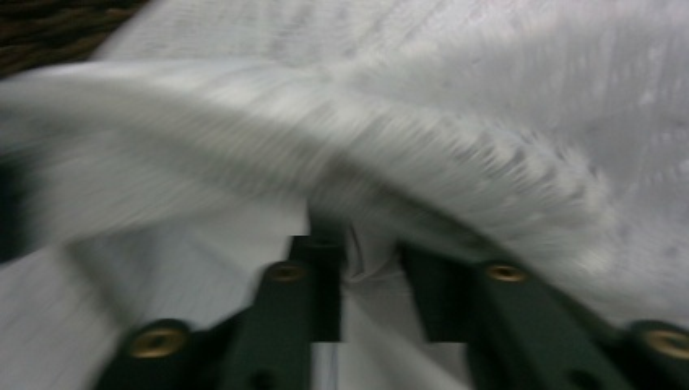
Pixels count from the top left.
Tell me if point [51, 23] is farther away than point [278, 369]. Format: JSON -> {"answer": true}
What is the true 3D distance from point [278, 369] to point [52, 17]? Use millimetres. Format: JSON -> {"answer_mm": 163}
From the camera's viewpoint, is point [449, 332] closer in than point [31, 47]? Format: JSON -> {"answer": true}
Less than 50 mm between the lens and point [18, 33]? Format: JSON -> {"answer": false}
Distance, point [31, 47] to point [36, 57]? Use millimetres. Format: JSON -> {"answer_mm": 4}
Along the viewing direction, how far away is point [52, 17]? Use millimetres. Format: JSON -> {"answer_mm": 135}
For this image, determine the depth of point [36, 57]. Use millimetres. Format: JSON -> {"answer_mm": 137}
